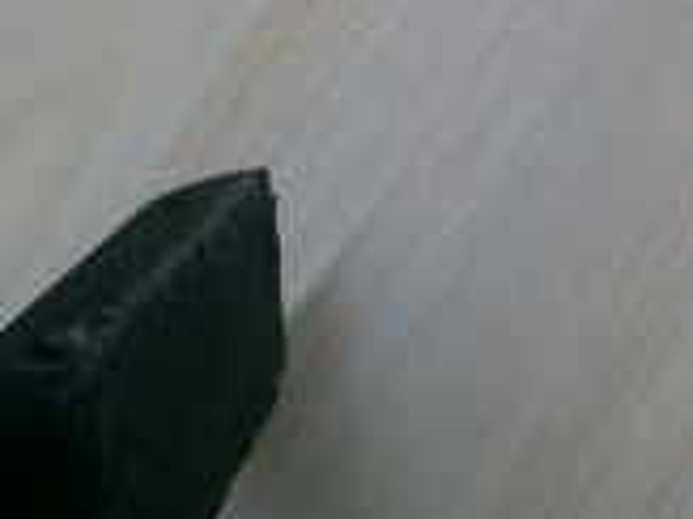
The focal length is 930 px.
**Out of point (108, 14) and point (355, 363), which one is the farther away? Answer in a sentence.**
Point (108, 14) sits farther back.

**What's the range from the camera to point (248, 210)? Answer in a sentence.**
Its depth is about 3.4in.

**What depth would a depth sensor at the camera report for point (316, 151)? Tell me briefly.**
Looks like 4.7in.

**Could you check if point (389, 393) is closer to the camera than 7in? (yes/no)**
Yes

